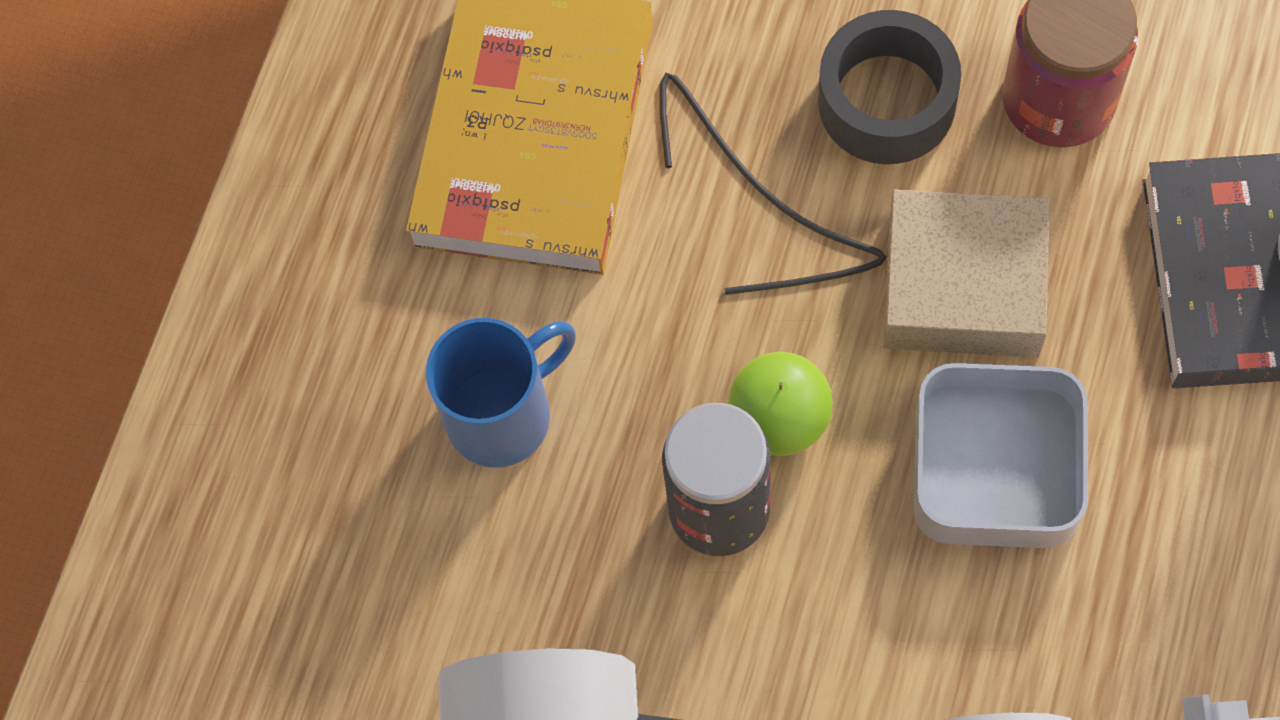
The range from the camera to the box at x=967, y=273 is 1.6 m.
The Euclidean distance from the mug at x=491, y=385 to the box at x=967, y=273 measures 0.3 m.
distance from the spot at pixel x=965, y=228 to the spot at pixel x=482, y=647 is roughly 0.4 m
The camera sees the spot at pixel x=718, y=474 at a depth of 1.5 m.
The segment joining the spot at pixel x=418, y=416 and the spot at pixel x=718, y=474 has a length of 0.3 m.
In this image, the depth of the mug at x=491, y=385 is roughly 1.7 m.
